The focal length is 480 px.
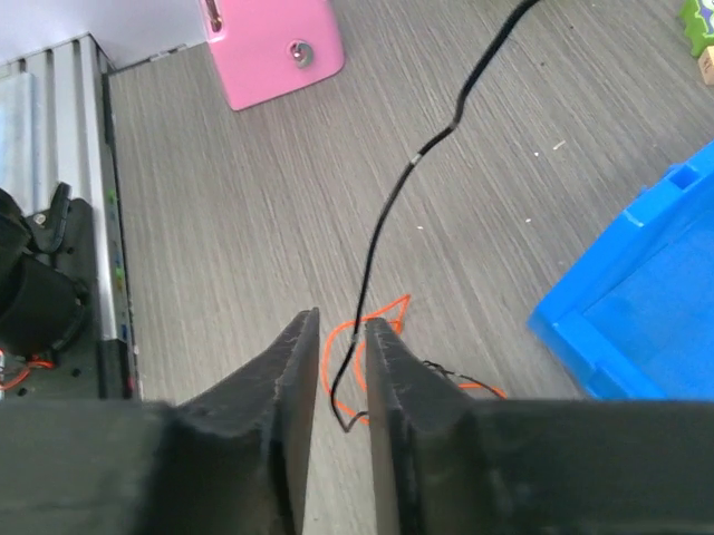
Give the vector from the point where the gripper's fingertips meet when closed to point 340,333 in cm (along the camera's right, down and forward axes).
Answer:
(-0.5, 2.6, 16.7)

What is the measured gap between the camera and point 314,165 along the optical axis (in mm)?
376

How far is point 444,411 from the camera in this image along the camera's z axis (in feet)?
0.243

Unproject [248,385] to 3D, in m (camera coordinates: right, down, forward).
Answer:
(-0.020, 0.022, 0.088)

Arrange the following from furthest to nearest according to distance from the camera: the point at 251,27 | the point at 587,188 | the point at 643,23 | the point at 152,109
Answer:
the point at 152,109
the point at 643,23
the point at 251,27
the point at 587,188

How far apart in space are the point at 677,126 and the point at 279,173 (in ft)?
0.956

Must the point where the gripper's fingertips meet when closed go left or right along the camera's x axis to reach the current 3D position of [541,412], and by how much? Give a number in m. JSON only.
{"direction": "right", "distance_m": 0.019}

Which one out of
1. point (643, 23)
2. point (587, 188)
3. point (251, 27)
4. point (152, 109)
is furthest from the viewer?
point (152, 109)

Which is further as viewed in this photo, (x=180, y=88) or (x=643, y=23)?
(x=180, y=88)

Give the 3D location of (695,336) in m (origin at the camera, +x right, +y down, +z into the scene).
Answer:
(0.196, 0.040, 0.280)

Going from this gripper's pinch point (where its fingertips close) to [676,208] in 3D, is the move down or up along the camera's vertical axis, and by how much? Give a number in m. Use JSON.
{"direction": "up", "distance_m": 0.044}

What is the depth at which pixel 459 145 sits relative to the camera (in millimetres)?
363

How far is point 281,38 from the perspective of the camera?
371 millimetres

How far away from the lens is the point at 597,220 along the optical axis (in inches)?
12.65

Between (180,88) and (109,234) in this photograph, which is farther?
(180,88)

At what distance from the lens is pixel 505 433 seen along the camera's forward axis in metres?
0.033

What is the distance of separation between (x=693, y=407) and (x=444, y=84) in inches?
15.38

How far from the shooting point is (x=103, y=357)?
329mm

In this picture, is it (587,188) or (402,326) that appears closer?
(402,326)

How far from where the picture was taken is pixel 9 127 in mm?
447

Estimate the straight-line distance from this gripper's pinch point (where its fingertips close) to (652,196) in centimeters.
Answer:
14.8

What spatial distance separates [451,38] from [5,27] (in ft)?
1.402

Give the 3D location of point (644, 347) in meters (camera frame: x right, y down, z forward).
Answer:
(0.168, 0.047, 0.282)

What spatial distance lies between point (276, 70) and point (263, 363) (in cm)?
34.5

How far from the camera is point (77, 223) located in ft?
1.238

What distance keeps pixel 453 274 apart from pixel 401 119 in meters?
0.139
